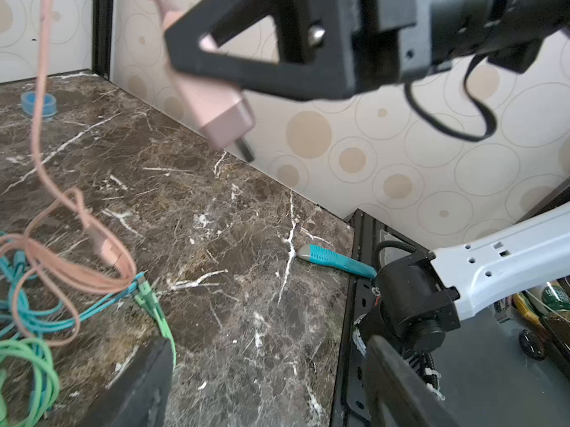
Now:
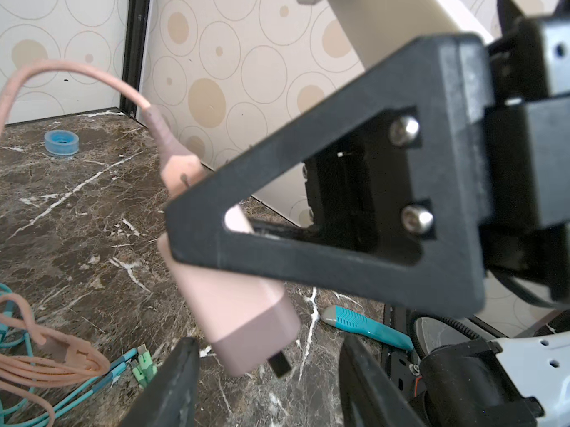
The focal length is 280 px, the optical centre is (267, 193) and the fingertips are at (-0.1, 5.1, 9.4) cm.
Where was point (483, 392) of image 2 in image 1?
[419, 289]
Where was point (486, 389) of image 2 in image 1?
[421, 286]
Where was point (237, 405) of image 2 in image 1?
[227, 321]
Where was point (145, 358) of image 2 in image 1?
[144, 286]
